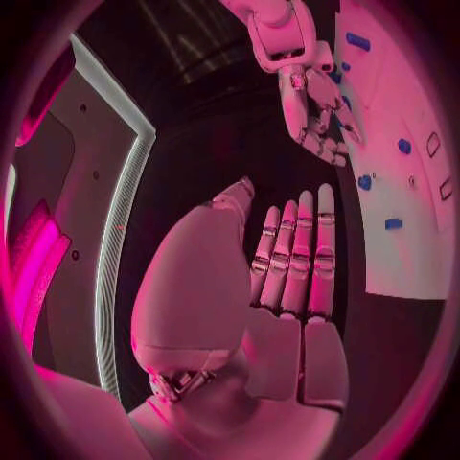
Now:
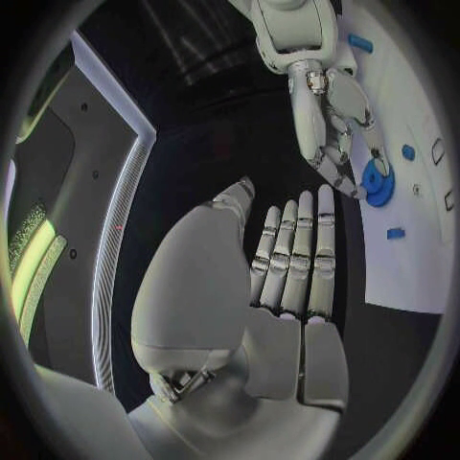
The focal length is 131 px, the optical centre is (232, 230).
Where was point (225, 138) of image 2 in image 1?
[225, 136]
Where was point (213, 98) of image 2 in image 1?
[212, 96]
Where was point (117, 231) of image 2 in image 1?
[119, 231]
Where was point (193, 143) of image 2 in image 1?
[192, 141]
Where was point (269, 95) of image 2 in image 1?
[268, 92]
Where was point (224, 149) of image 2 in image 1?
[224, 147]
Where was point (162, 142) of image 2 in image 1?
[162, 141]
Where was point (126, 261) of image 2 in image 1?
[127, 260]
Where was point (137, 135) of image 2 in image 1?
[137, 135]
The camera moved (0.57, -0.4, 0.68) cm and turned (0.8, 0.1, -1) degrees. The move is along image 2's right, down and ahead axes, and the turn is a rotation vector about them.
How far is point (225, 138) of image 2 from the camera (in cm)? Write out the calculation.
Same point in image 1: (225, 136)
Lens distortion: too large to triangulate
Depth ≈ 90.0 cm
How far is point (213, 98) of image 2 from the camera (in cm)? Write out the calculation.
Same point in image 1: (212, 96)
Lens distortion: too large to triangulate
Depth ≈ 118.4 cm
